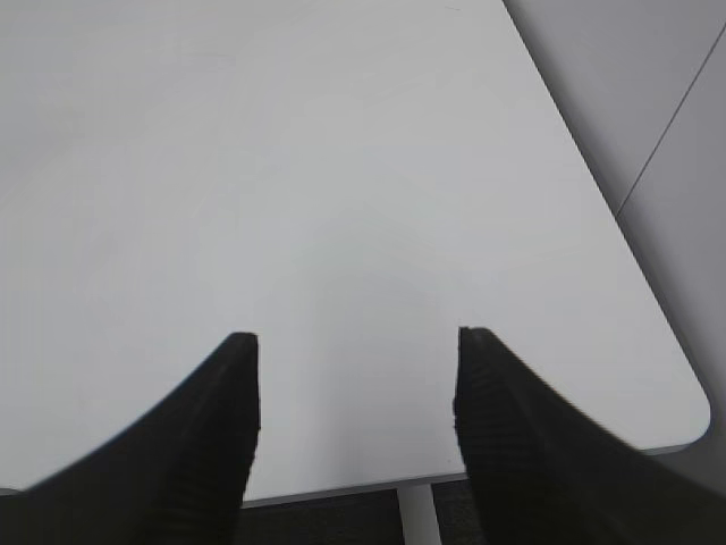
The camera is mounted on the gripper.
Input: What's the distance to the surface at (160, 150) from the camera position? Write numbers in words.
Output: nineteen inches
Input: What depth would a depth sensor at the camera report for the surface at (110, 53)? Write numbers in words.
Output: twenty-two inches
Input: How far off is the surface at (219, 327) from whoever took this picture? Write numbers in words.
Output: fifteen inches
